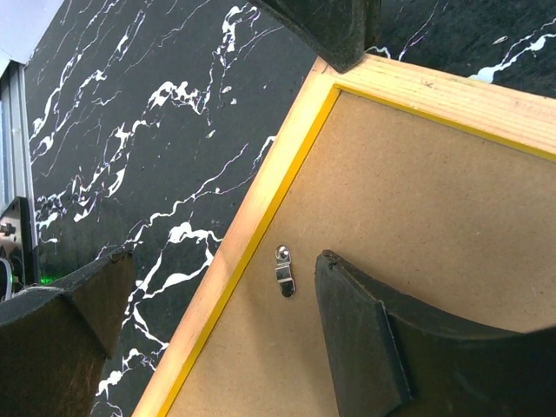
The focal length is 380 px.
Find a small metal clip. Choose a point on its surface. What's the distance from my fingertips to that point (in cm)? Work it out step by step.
Where the fingertips would meet: pixel (220, 257), depth ~ 14.9 cm
Small metal clip: pixel (284, 278), depth ~ 16.9 cm
Forward = object depth - fingertip depth = 16.9 - 14.9 = 2.0 cm
Right of the fingertips ~ 2.8 cm
Down from the fingertips ~ 1.2 cm
Straight-line distance = sqrt(forward**2 + right**2 + down**2) = sqrt(2.0**2 + 2.8**2 + 1.2**2) = 3.6 cm
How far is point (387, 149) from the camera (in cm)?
14.7
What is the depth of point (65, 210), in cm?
33.8
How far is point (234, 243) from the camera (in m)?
0.19
